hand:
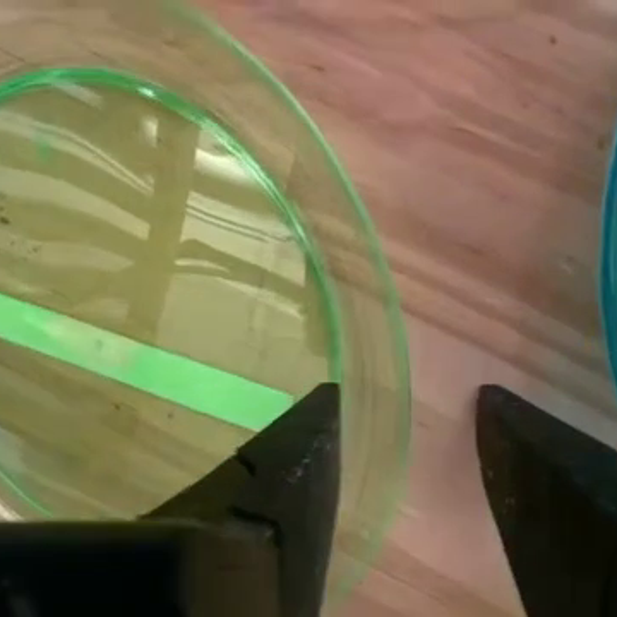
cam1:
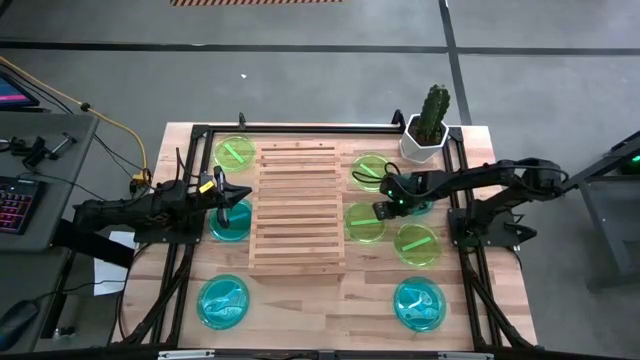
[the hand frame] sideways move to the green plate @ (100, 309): 7.4 centimetres left
